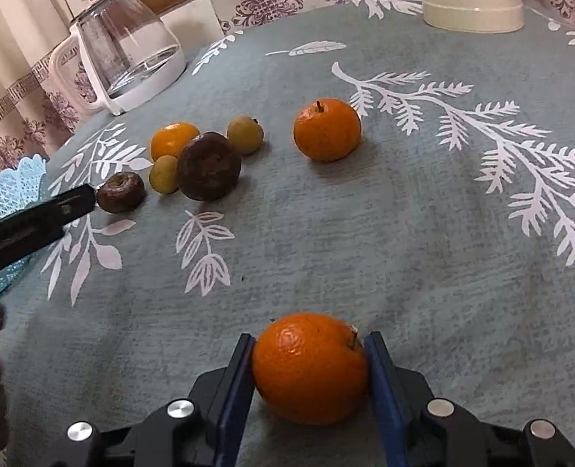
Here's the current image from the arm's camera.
> Please report the distance between the lens and the spot at pixel (352, 302).
13.7 cm
> Please report the distance between the lens and the spot at pixel (509, 414).
8.4 cm
> Please report the distance between the lens and the spot at pixel (150, 397).
13.7 cm
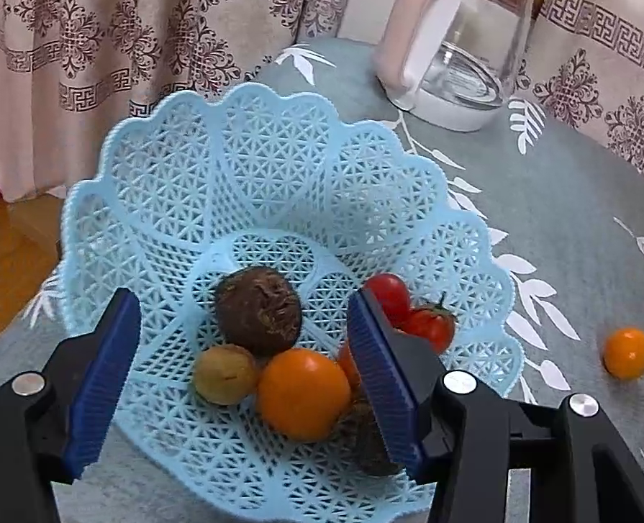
> Please report the distance between the lens and the spot at pixel (143, 172).
18.4 cm
> Please report the distance between the lens and the spot at pixel (486, 232).
23.9 cm
> Please report the distance between the lens and the spot at pixel (586, 25).
46.4 cm
